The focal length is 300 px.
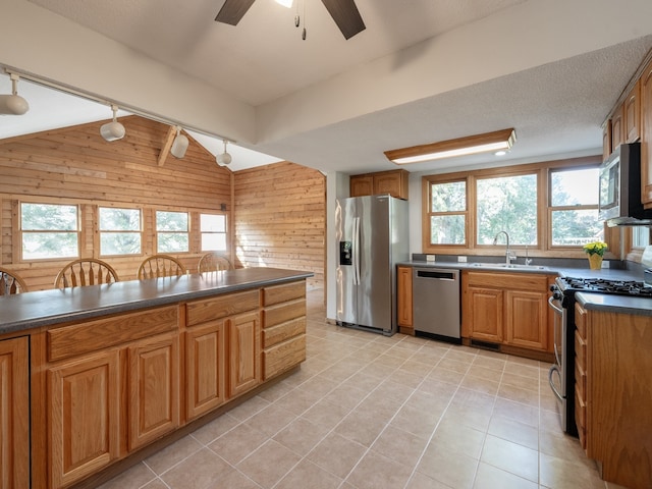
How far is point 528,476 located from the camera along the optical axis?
154cm

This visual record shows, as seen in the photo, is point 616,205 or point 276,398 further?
point 276,398

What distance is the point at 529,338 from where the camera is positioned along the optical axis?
301 cm

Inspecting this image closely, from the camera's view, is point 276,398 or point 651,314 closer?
point 651,314

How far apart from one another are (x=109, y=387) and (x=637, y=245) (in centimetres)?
409

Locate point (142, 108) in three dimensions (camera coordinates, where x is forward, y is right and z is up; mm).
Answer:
(2137, -1319, 975)

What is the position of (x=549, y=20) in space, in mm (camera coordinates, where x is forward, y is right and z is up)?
(1582, 1187, 1187)

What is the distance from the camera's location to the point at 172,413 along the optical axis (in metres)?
1.76

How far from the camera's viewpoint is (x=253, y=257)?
26.1 feet

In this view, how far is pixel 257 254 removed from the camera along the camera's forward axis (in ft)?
25.6

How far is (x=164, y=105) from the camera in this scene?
2.25 meters

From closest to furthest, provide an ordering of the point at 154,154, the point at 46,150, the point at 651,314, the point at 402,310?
the point at 651,314 → the point at 402,310 → the point at 46,150 → the point at 154,154

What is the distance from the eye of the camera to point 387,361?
3014 mm

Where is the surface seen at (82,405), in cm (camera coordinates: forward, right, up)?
(139, -114, -75)

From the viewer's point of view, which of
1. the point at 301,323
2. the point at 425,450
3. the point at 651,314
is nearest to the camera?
the point at 651,314

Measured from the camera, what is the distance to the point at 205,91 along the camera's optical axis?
2.51 metres

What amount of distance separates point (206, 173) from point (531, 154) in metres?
7.02

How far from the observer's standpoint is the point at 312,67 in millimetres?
2271

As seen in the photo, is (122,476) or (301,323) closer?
(122,476)

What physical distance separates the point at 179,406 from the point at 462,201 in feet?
12.6

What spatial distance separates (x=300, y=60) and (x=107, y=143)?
18.8 ft

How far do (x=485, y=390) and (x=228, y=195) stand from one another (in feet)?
24.7

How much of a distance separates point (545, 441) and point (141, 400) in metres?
2.36
